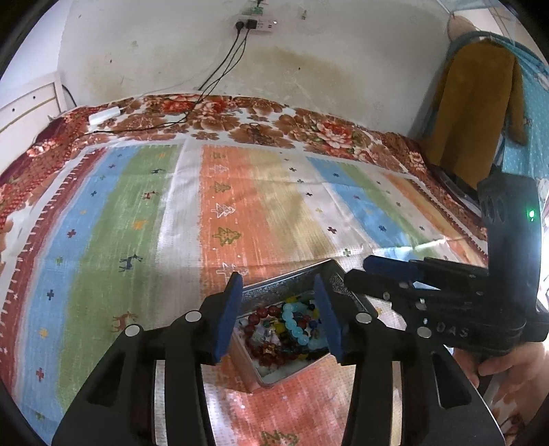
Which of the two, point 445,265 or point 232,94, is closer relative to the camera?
point 445,265

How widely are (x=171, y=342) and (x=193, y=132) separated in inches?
26.71

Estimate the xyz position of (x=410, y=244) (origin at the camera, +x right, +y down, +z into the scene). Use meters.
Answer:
(0.307, 0.041, 0.422)

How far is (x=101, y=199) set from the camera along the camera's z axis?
29.3 centimetres

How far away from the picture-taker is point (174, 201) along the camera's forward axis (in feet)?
1.127

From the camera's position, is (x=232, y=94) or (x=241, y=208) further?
(x=232, y=94)

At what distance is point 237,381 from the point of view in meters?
0.168

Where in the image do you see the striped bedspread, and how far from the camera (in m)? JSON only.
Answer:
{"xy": [137, 223], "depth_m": 0.282}

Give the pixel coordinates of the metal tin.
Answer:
[329,274]

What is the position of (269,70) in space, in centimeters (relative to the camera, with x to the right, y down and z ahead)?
(-4.0, -68.9, 74.4)

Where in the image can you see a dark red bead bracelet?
(261, 310)

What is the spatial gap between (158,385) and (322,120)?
3.362 feet

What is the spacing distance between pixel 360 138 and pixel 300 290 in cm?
87.3

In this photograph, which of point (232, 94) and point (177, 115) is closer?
point (177, 115)

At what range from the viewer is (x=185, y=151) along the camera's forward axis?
489 mm

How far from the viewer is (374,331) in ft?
0.218

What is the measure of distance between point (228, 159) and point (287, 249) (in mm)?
303

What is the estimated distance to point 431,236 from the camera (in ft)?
1.586

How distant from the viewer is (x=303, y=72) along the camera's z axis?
2.539 ft

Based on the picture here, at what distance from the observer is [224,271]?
0.268m
